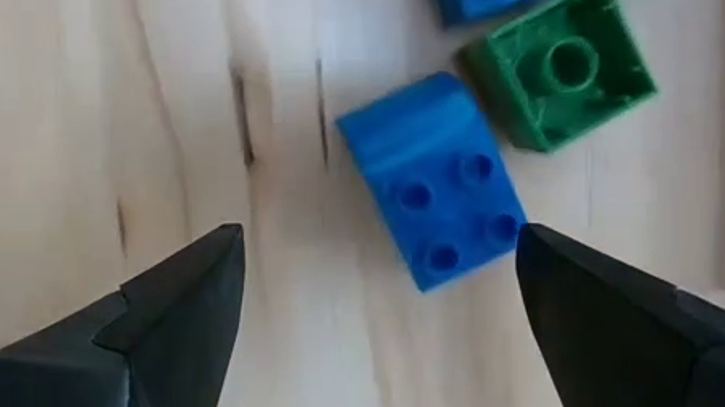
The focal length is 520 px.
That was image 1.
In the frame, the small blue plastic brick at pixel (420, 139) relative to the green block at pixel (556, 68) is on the left.
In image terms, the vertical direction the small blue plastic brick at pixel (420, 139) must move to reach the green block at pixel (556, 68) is up.
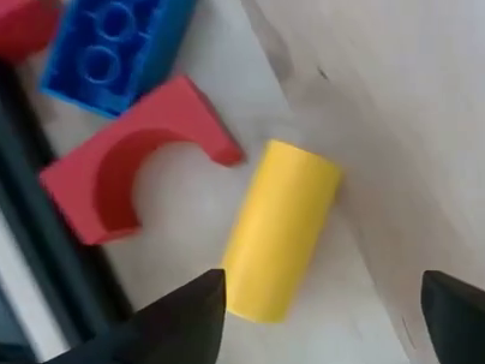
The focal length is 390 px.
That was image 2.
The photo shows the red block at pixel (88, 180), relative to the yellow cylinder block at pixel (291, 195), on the left.
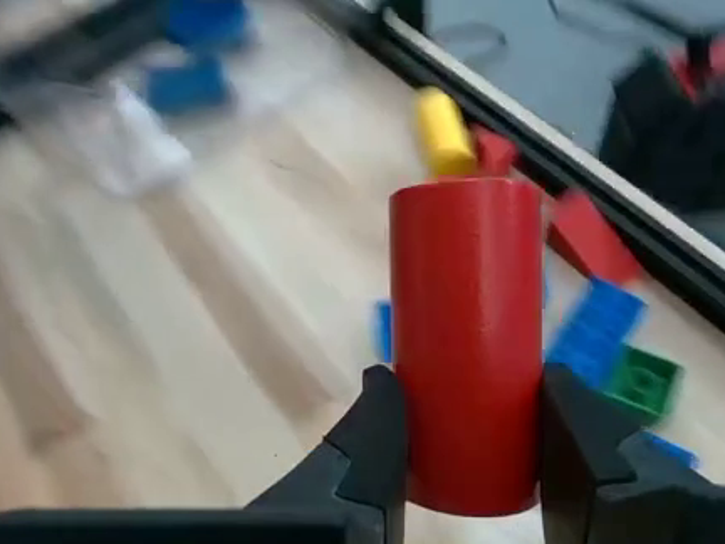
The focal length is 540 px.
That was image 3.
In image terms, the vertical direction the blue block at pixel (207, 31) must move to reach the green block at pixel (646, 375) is down.
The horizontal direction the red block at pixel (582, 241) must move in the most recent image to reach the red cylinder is left.
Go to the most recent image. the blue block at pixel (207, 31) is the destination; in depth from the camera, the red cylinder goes farther
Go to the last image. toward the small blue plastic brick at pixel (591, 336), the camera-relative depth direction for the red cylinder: farther
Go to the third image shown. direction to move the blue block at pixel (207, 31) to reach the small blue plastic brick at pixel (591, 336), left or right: right
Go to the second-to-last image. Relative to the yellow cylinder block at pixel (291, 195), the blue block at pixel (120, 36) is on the left in the image.
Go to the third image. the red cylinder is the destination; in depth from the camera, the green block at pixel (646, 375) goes closer
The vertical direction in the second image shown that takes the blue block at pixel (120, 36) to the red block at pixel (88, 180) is down.
